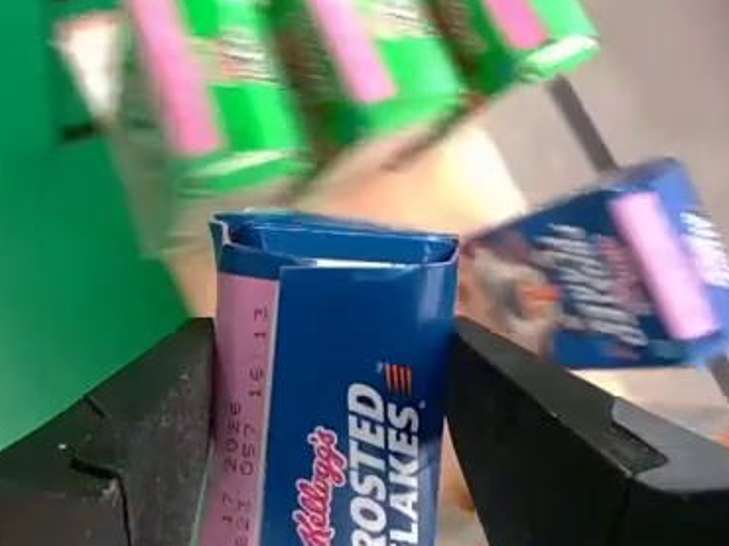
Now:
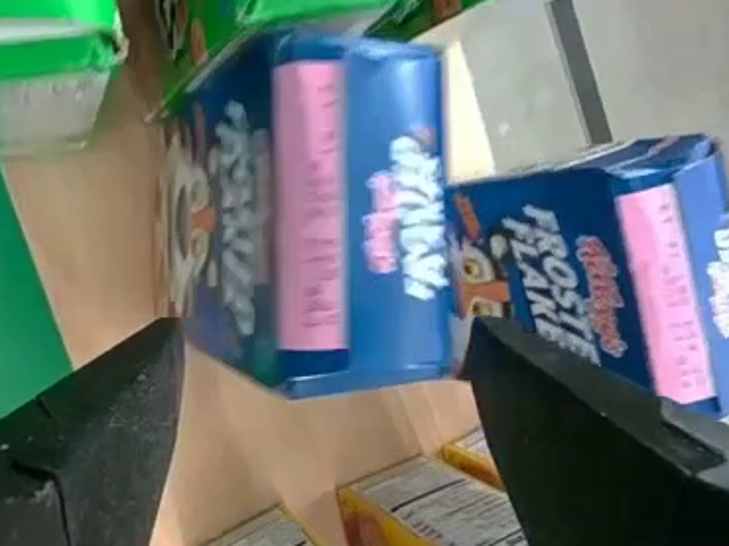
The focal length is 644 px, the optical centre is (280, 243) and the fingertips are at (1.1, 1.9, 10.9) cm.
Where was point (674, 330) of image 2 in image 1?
[679, 287]
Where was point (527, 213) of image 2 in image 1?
[556, 229]
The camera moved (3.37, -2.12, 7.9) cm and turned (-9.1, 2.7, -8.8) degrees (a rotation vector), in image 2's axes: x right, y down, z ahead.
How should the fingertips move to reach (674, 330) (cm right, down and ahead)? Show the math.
In image 1: (679, 287)
Lens distortion: small
With the camera's turn undone = (679, 287) rotated by (9.1, -2.7, 8.8) degrees = (633, 242)
Disparity in y = 242 - 330 = -88 px
Pixels from centre = 242 - 243 = -1 px
Depth = (focal length · move down - pixels from centre · move ahead) / disparity = (644 · (-2.12) - (-1) · 7.9) / (-88) = (-1365.28 - (-7.9)) / (-88) = -1357.38 / (-88) = 15.4 cm
Right of the camera = (x - centre x) · depth / focal length = (674 - 280) · 15.4 / 644 = 9.4 cm
Down from the camera = (y - centre y) · depth / focal length = (330 - 243) · 15.4 / 644 = 2.1 cm
From the fingertips = (right, down, depth) - fingertips = (9.4, 2.1, 15.4) - (1.1, 1.9, 10.9) = (8.3, 0.2, 4.5) cm
Between the fingers? no
